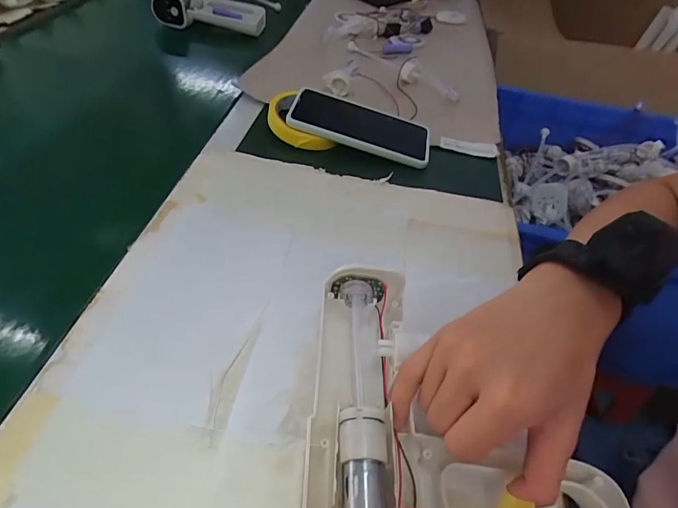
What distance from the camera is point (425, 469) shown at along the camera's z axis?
241 millimetres

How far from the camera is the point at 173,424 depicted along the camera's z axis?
0.261m

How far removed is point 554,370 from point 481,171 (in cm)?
31.8

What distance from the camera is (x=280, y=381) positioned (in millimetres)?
292

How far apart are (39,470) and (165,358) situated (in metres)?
0.088

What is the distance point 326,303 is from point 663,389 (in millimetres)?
531

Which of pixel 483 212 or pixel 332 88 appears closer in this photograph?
pixel 483 212

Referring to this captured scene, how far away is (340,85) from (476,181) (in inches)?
9.50

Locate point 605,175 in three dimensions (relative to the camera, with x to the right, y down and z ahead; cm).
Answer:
(39.3, -11.6, 61.7)

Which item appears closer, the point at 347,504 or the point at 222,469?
the point at 347,504

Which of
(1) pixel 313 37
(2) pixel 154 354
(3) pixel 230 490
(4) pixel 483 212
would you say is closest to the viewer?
(3) pixel 230 490

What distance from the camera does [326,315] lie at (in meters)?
0.316

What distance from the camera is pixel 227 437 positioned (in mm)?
261

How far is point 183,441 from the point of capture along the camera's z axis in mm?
256

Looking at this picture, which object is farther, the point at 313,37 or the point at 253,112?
the point at 313,37

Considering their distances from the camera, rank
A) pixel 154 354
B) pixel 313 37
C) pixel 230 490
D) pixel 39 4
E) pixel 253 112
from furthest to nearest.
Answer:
1. pixel 39 4
2. pixel 313 37
3. pixel 253 112
4. pixel 154 354
5. pixel 230 490

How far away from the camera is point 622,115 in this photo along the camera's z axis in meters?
0.741

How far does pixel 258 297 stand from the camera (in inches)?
13.18

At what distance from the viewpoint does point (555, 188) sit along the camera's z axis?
0.612m

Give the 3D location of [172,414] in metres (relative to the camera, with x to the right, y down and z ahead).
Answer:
(-0.104, 0.101, 0.266)

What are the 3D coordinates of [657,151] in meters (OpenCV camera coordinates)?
(0.520, -0.168, 0.682)

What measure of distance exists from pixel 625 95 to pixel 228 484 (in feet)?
4.218

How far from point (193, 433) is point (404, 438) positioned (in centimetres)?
12.9
